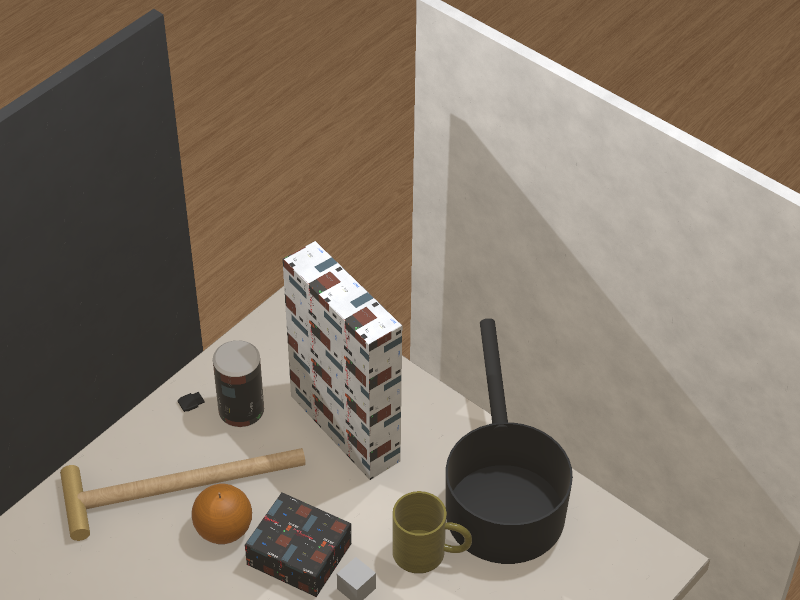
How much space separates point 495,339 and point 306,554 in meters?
0.41

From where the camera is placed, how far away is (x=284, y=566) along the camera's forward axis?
7.501 feet

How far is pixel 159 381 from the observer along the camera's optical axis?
9.830 ft

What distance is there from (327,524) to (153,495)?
257 mm

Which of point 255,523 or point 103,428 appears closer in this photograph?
point 255,523

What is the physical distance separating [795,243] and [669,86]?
2063 mm

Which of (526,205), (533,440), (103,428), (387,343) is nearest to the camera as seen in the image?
(387,343)

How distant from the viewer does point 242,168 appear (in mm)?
4136

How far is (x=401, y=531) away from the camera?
2270 millimetres

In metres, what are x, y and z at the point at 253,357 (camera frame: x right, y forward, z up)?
(-0.204, 2.419, -0.080)

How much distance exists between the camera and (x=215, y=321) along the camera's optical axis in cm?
381.2

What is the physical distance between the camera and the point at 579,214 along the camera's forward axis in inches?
102.91

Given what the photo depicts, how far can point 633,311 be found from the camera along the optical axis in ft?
8.74

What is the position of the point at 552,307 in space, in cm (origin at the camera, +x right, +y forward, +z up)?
(24.5, 280.0, -1.2)

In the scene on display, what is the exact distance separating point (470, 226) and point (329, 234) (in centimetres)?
120.2

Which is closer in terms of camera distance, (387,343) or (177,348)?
(387,343)

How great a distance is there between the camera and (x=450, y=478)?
2376 millimetres
